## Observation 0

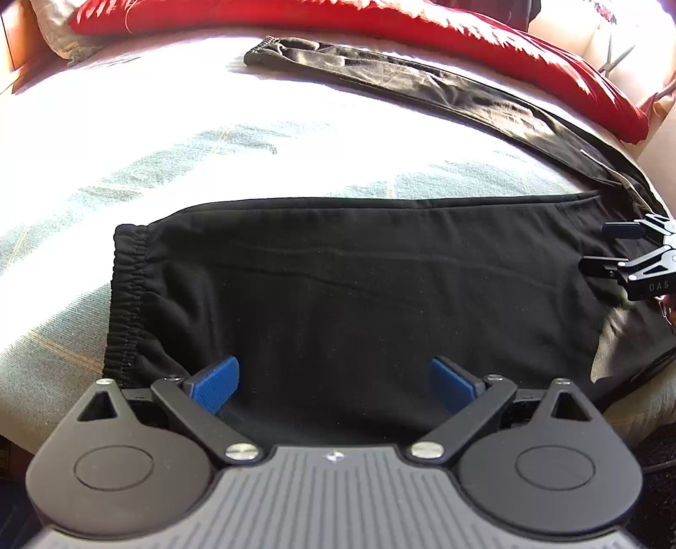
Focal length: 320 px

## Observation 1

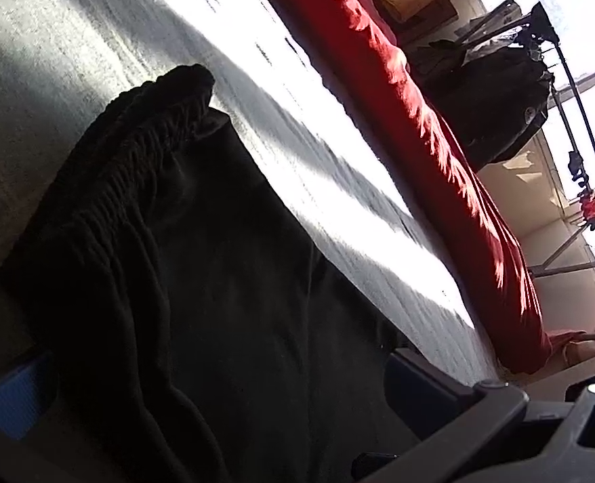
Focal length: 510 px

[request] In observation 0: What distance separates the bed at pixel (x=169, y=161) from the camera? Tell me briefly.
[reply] Roughly 22.3 cm.
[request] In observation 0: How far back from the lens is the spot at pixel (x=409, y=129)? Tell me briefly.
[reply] About 30.0 cm.
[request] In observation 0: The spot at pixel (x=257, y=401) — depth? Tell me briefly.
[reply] 14.8 cm or so.
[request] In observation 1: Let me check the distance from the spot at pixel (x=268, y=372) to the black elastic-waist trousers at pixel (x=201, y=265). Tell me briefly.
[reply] 6.3 cm or so.
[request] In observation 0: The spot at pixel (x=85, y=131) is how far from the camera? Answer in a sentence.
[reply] The camera is 23.8 cm from the spot at pixel (x=85, y=131).
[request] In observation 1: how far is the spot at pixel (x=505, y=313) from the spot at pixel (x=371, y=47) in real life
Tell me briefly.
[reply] Somewhere around 71.9 cm.
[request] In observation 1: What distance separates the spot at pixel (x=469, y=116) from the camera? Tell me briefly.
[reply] 182.8 cm or so.
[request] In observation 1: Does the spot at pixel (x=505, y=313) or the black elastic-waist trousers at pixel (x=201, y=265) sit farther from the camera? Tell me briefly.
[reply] Farther: the spot at pixel (x=505, y=313)
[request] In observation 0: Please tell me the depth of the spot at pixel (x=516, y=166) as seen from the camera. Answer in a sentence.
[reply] Its depth is about 30.3 cm.
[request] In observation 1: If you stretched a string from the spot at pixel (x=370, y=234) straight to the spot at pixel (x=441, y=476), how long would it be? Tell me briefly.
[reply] About 49.1 cm apart.
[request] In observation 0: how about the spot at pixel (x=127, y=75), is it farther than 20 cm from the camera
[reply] Yep
